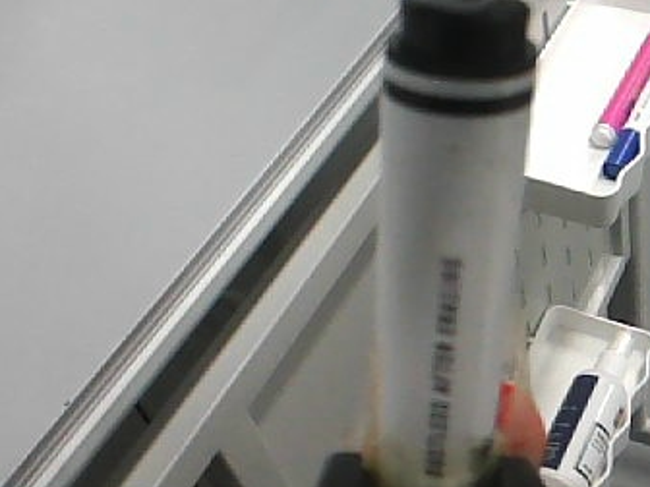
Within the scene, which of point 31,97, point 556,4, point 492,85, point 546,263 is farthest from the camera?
point 546,263

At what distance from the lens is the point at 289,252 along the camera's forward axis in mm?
394

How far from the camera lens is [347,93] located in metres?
0.386

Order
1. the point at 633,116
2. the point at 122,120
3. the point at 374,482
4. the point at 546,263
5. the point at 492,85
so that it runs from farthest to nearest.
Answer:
the point at 546,263 → the point at 633,116 → the point at 122,120 → the point at 374,482 → the point at 492,85

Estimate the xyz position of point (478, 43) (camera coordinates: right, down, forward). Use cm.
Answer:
(1.3, -1.7, 8.0)

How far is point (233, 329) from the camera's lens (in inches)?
14.71

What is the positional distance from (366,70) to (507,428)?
0.295 metres

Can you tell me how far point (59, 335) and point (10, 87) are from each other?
7.4 centimetres

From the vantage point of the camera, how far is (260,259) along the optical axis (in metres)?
0.372

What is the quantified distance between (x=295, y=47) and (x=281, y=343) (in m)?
0.116

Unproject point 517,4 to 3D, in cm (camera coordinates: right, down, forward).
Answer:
(1.7, -2.1, 8.1)

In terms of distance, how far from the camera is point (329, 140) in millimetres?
377

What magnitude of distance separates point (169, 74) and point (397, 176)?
0.737ft

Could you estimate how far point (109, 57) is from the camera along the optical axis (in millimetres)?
280

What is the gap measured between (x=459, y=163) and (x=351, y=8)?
30.4 cm

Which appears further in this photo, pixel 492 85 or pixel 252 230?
pixel 252 230

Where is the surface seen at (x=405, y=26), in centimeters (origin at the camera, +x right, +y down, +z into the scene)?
(0.7, -1.9, 8.2)

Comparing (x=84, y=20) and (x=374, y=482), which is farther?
(x=84, y=20)

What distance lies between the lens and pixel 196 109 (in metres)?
0.315

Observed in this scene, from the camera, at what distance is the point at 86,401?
304 mm

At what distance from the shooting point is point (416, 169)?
86mm

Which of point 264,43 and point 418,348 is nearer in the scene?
point 418,348

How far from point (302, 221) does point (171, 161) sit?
0.093 m
